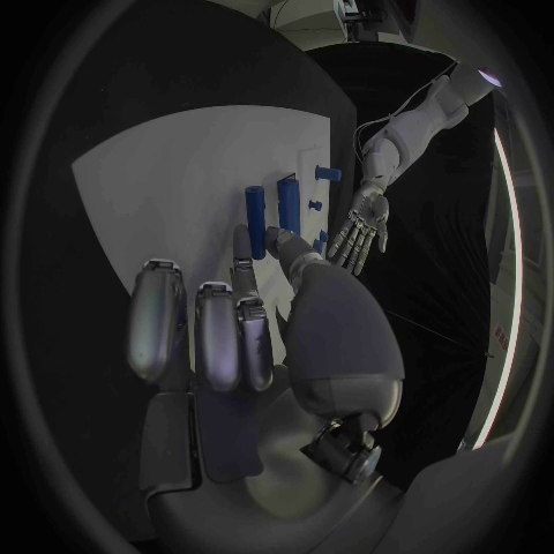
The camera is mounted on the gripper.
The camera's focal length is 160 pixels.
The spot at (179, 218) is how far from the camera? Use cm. 9.6 centimetres from the camera.
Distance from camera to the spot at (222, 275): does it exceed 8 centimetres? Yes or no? Yes
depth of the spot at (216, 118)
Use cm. About 9.4 centimetres from the camera.
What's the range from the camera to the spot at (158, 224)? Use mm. Close to 85 millimetres.
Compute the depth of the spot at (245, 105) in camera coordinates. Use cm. 11.0 centimetres, roughly.
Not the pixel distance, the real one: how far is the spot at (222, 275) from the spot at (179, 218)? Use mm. 59 millimetres or so.
